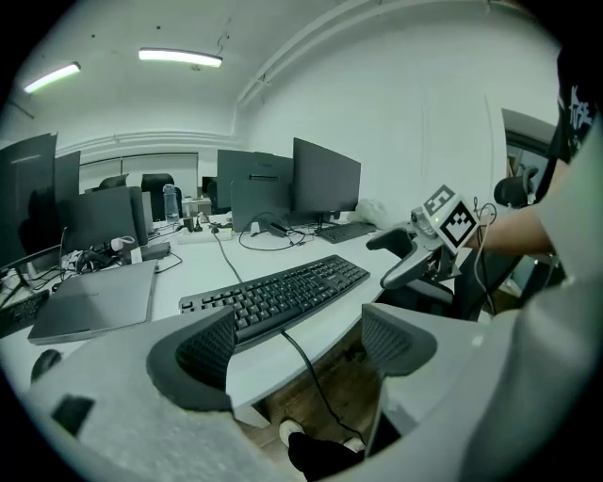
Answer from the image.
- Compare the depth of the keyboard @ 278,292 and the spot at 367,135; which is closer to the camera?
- The keyboard @ 278,292
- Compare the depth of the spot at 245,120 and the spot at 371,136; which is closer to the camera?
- The spot at 371,136
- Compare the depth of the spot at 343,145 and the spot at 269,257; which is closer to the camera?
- The spot at 269,257
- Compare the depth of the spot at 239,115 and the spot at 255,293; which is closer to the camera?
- The spot at 255,293
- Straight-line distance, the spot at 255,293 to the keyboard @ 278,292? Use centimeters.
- Roughly 4.5 cm
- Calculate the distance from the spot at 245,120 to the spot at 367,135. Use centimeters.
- Roughly 291.2 cm
